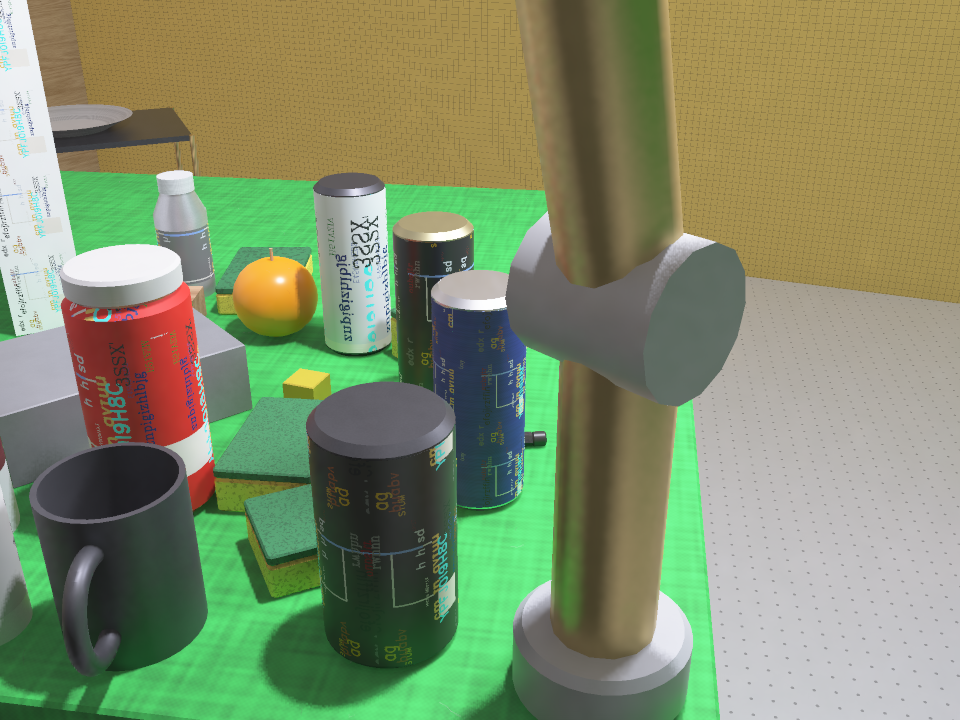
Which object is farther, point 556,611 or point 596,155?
point 556,611

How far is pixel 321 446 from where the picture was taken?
1.352 ft

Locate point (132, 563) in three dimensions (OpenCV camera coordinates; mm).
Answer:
(-155, 91, 435)

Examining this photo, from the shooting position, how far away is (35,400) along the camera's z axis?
23.30 inches

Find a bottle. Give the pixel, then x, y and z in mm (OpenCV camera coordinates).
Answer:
[185,228], at (-253, -113, 838)

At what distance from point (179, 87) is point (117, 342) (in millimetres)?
3826

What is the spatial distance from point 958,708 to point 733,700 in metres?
0.376

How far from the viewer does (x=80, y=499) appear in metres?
0.479

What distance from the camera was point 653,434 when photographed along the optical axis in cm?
37.0

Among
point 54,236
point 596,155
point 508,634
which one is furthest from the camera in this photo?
point 54,236

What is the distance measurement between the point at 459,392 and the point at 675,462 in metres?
0.167

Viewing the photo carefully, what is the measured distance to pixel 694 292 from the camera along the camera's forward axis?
1.108 feet

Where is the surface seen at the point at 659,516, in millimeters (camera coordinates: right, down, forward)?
(72, 63, 393)

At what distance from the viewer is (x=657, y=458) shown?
377 mm

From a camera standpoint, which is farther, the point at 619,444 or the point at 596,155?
the point at 619,444

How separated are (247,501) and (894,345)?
109.25 inches

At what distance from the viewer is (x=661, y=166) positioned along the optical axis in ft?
1.042

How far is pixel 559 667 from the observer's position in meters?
0.411
